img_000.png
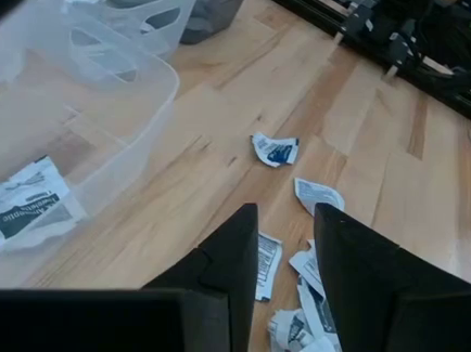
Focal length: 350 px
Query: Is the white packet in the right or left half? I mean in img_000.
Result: Left
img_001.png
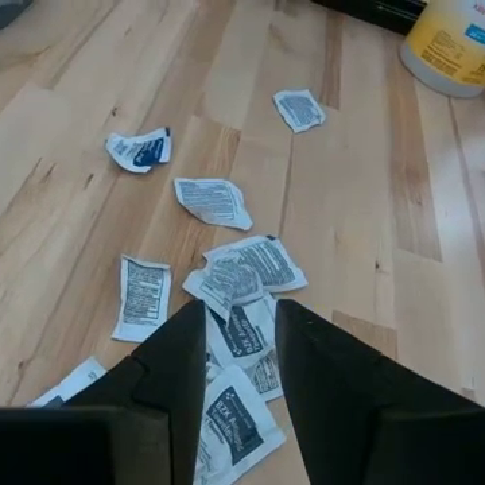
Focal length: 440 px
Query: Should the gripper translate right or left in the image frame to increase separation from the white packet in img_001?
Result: Right
